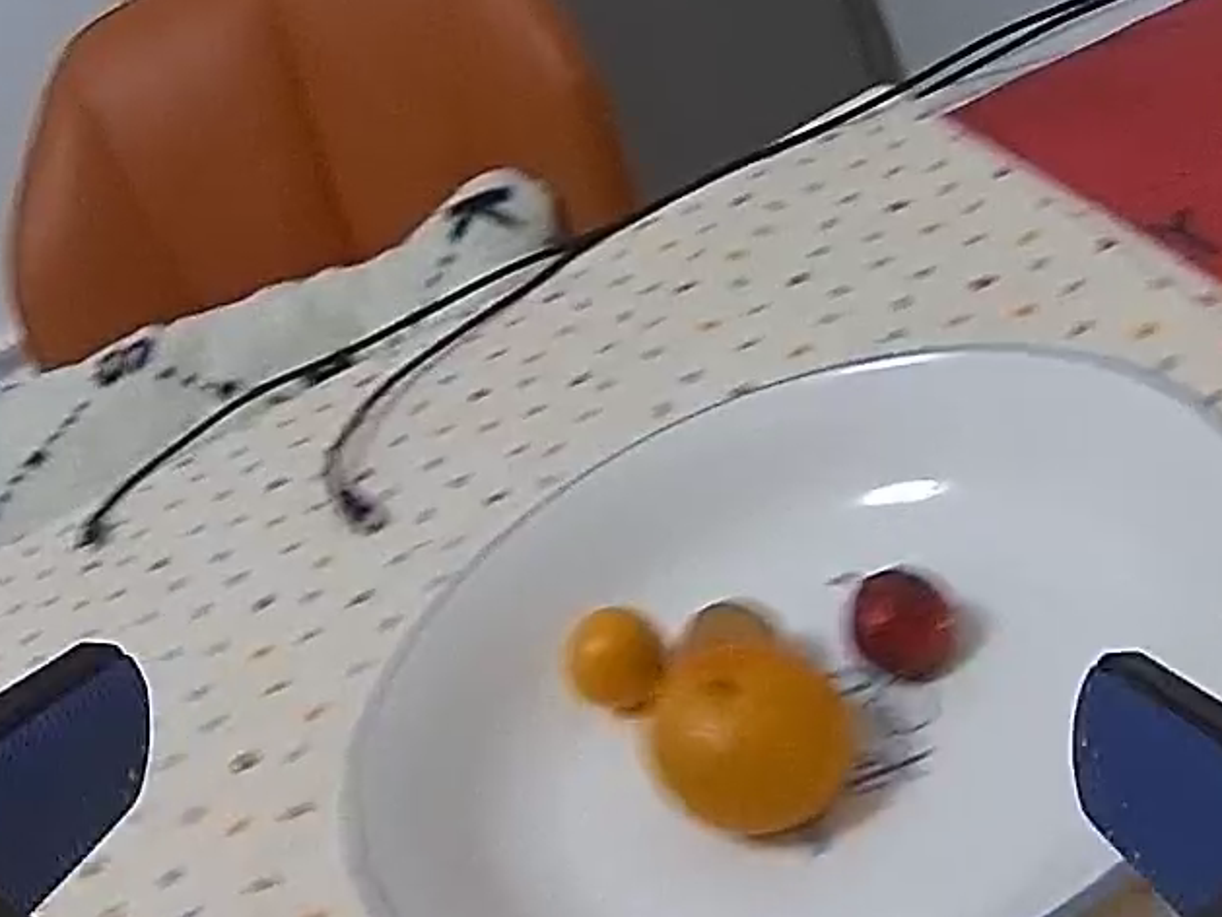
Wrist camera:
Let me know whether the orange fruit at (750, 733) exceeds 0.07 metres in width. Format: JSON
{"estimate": false}
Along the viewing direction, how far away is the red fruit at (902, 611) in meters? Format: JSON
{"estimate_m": 0.309}
